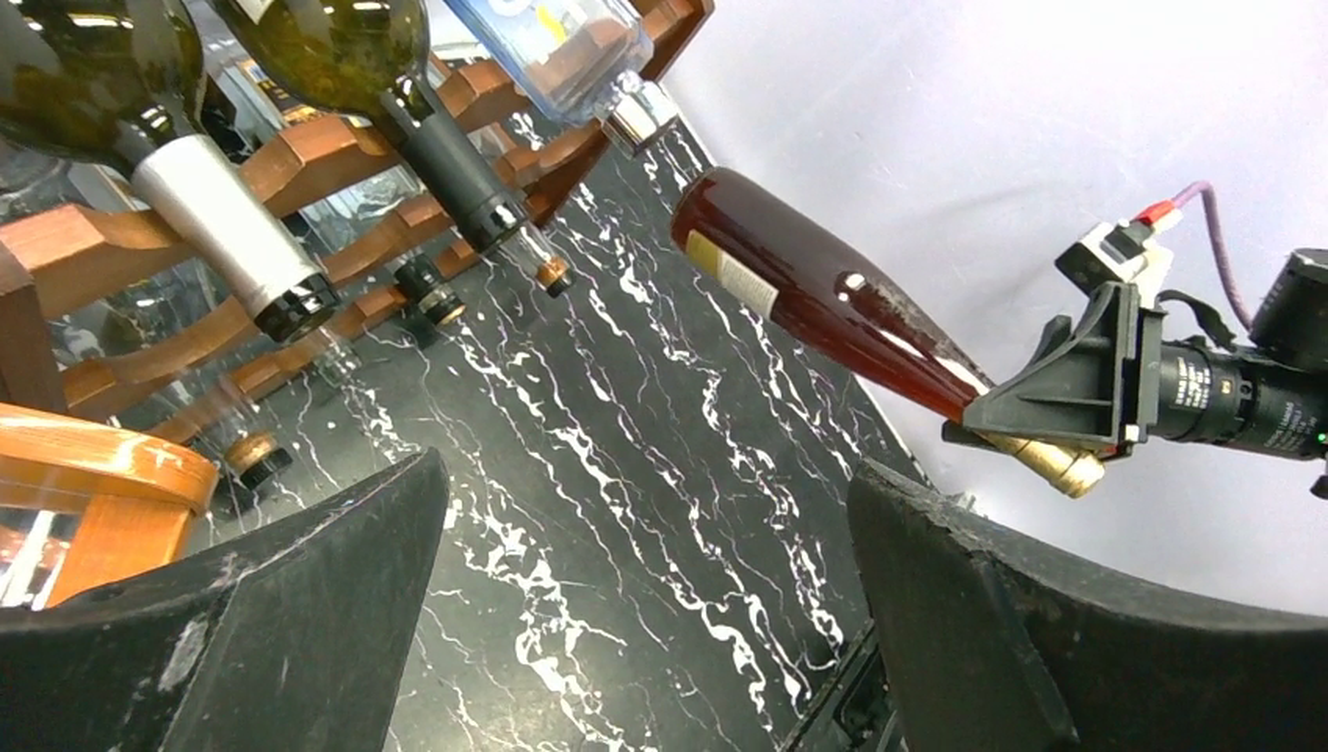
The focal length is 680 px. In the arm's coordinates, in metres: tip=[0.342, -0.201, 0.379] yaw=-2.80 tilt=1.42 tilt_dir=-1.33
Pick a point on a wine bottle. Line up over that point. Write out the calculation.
Wine bottle: pixel (339, 50)
Where the gripper would land: (315, 652)
Gap right in the image ≈ -0.084 m (as if seen from straight overhead; perspective puts the point's pixel right of the landing spot)
Gap up in the image ≈ 0.184 m
Image right, in the arm's axes = (cos(yaw), sin(yaw)) = (cos(-2.80), sin(-2.80)) = (-0.942, -0.335)
Image up, in the arm's axes = (-sin(yaw), cos(yaw)) = (0.335, -0.942)
Move = gap right · image right + gap up · image up = -0.084 · (-0.942, -0.335) + 0.184 · (0.335, -0.942) = (0.141, -0.145) m
Goal = tip + move = (0.342, -0.201) + (0.141, -0.145) = (0.483, -0.346) m
Length of the move = √(0.141² + (-0.145)²) = 0.202 m
Lined up already (within 0.02 m)? 0.202 ≥ 0.02, so no
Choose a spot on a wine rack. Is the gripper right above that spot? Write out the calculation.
Wine rack: pixel (80, 251)
Where the gripper would land: (315, 652)
Gap right in the image ≈ -0.130 m
Gap up in the image ≈ 0.072 m
Image right, in the arm's axes = (cos(yaw), sin(yaw)) = (cos(-2.80), sin(-2.80)) = (-0.942, -0.335)
Image up, in the arm's axes = (-sin(yaw), cos(yaw)) = (0.335, -0.942)
Move = gap right · image right + gap up · image up = -0.130 · (-0.942, -0.335) + 0.072 · (0.335, -0.942) = (0.147, -0.024) m
Goal = tip + move = (0.342, -0.201) + (0.147, -0.024) = (0.489, -0.225) m
Length of the move = √(0.147² + (-0.024)²) = 0.149 m
Lined up (within 0.02 m)? 0.149 ≥ 0.02, so no
